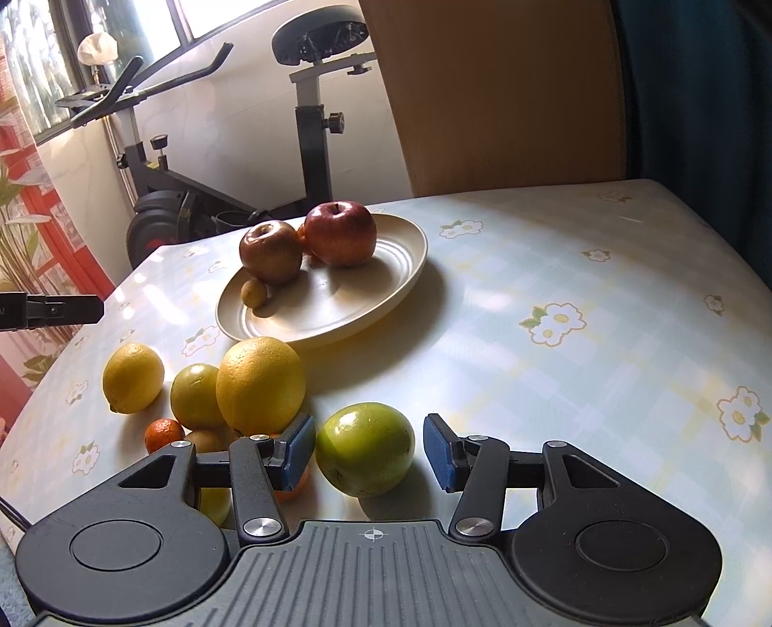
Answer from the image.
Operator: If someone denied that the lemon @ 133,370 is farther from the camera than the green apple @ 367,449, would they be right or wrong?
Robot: Wrong
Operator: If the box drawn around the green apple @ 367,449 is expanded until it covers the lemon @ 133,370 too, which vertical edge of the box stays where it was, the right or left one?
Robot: Right
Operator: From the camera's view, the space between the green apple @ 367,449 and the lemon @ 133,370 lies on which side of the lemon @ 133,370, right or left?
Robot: Right
